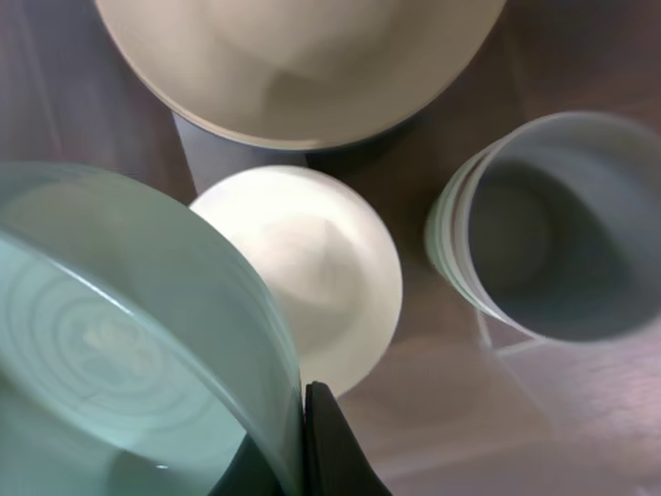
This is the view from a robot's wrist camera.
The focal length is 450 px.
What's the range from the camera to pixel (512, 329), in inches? 11.3 in.
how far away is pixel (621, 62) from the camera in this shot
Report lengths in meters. Around 0.286 m.
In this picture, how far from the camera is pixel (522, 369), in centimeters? It's roughly 28.6 cm from the lens.
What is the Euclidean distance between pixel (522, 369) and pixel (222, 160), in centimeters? About 23.2 cm apart.
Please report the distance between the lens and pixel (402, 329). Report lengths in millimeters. About 286 mm from the camera.
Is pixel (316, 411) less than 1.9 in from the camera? No.
